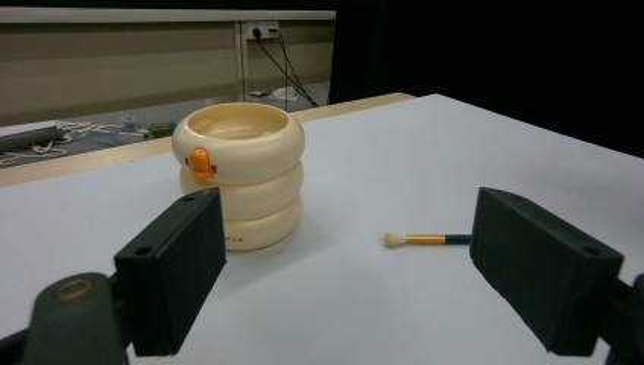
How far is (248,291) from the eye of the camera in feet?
0.778

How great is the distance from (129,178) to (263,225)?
19.6cm

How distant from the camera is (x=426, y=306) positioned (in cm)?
23.5

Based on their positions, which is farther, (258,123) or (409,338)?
(258,123)

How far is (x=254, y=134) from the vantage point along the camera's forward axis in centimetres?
29.6

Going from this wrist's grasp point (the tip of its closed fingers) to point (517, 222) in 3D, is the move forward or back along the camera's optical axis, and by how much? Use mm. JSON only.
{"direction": "back", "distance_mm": 32}

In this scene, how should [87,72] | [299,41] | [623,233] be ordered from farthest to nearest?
[299,41] → [87,72] → [623,233]

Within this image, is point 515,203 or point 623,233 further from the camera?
point 623,233

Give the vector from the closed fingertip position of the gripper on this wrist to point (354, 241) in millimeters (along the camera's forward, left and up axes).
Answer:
(179, -20, -46)

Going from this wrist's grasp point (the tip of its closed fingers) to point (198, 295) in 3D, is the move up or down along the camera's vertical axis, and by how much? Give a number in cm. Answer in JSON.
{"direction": "down", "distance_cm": 2.1}

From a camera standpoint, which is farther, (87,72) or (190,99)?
(190,99)

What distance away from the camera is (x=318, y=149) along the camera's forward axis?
1.459 ft

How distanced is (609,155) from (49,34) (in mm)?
1650

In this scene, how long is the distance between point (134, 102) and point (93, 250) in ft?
4.603

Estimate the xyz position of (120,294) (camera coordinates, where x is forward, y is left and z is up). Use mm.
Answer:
(64, 39, -22)

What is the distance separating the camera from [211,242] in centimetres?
8.8

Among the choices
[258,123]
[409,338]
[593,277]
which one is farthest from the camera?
[258,123]

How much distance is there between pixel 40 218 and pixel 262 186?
0.218 meters

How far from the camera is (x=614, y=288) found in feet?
0.209

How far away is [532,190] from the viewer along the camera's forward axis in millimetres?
386

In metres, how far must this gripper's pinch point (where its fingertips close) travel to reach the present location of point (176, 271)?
0.061

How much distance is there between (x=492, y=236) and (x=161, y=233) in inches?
3.31

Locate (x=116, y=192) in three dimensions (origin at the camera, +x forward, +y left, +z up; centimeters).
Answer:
(33.5, 20.9, -1.1)

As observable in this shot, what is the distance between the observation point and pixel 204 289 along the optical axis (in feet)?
0.269

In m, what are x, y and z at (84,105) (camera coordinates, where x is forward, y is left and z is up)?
(1.347, 0.975, 0.315)

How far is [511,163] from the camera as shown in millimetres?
445

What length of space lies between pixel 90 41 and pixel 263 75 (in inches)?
29.40
